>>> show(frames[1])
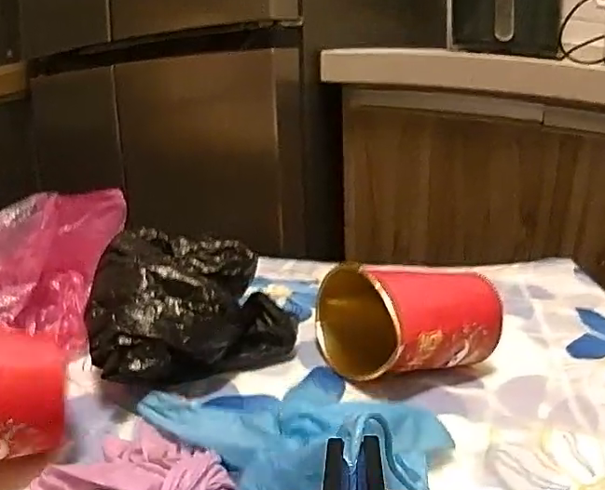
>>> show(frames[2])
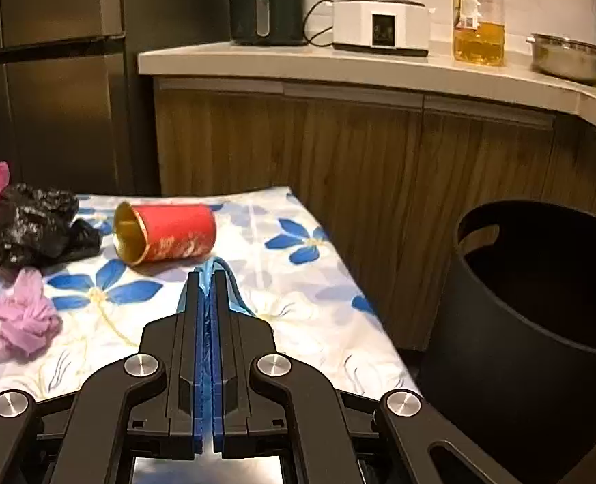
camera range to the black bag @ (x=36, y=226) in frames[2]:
31.5 centimetres
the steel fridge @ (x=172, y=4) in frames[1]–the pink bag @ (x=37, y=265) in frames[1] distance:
67.2 centimetres
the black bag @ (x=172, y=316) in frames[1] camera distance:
26.4 centimetres
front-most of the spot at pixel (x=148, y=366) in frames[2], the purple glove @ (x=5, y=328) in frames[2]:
the spot at pixel (x=148, y=366) in frames[2]
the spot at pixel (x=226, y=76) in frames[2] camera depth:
83.5 centimetres
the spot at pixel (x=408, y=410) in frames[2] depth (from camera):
7.7 centimetres
